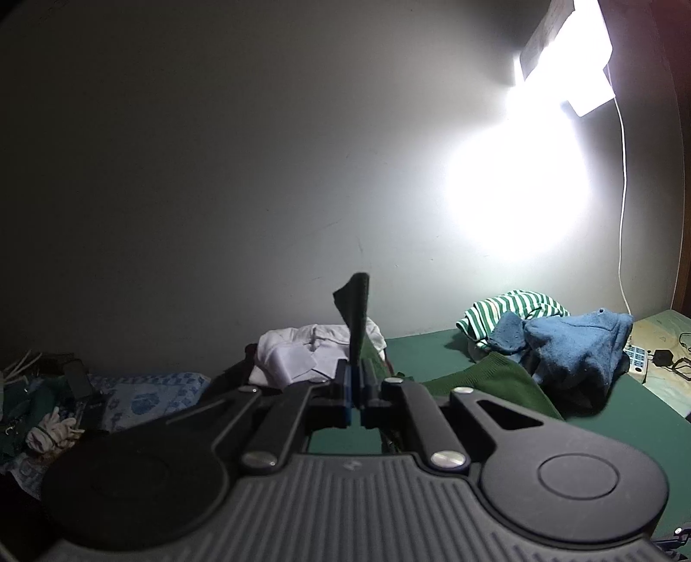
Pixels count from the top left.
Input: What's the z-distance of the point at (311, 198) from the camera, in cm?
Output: Approximately 66.6 cm.
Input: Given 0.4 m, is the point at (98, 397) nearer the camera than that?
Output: No.
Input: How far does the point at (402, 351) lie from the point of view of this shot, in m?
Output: Approximately 0.710 m.
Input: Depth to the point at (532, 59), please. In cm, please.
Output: Approximately 49.9 cm.
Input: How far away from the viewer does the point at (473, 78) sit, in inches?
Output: Approximately 24.2 in.
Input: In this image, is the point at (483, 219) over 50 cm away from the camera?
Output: Yes.
